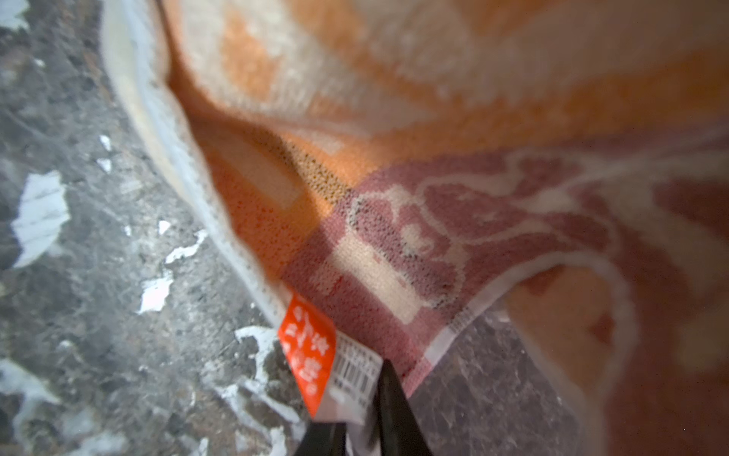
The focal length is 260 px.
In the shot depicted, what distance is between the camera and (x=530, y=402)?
117 millimetres

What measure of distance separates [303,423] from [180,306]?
0.060 m

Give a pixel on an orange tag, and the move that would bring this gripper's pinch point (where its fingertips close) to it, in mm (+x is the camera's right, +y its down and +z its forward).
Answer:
(308,352), offset (-13, -20, -26)

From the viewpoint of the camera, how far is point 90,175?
0.080m

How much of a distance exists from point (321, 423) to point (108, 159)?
3.86 inches

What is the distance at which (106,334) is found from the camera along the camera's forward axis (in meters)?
0.082

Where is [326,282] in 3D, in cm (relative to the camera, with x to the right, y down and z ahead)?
(-1.3, 1.8, 9.0)

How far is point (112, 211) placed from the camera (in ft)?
0.266

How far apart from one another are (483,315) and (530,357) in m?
0.032

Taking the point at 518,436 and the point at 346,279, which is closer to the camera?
the point at 346,279

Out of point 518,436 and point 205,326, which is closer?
point 205,326

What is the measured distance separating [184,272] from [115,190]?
0.032m

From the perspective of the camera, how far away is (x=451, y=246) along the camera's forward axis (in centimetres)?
9.7

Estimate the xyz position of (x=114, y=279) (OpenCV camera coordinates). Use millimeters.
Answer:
(-80, 15, 82)

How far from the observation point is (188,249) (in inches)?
3.39

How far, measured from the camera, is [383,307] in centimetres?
9.5

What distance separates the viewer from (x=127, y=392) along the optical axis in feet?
0.277
